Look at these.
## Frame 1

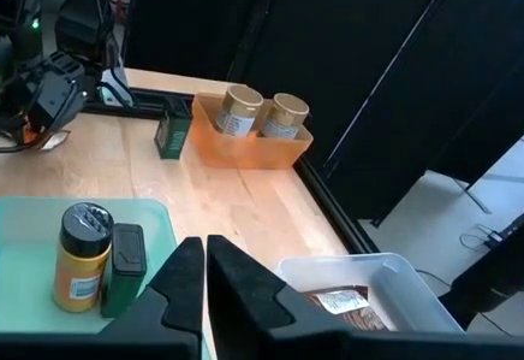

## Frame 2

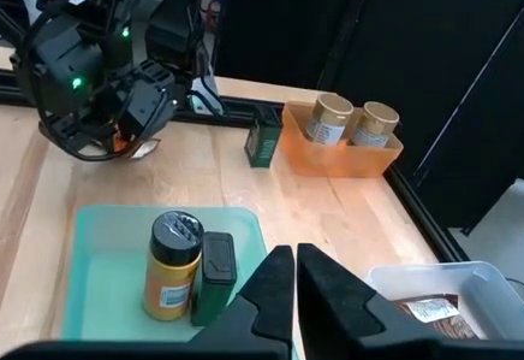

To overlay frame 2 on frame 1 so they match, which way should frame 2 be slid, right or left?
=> left
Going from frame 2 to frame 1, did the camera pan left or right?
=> right
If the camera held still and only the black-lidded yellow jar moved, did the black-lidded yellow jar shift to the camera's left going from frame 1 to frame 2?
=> no
